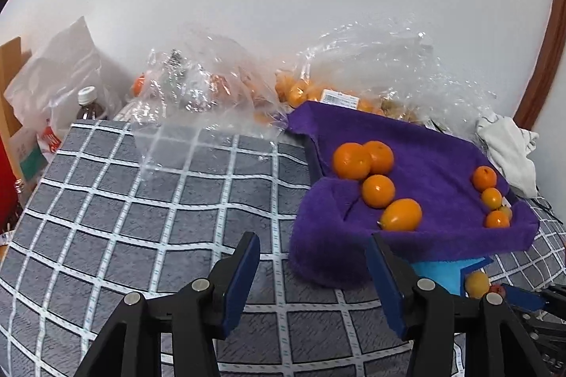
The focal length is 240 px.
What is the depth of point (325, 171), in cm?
23.2
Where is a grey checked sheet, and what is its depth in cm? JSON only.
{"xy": [170, 235], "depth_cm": 15.1}
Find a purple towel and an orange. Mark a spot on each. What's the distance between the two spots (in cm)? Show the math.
Purple towel: pixel (434, 166), depth ≈ 32.6 cm
Orange: pixel (377, 189), depth ≈ 21.6 cm
Offset in the image plane ≈ 12.3 cm
Depth offset = 32.6 - 21.6 = 11.0 cm
Distance = √(offset in the image plane² + depth offset²) = √(12.3² + 11.0²) = 16.5 cm
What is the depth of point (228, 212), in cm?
17.9
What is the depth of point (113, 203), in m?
0.150
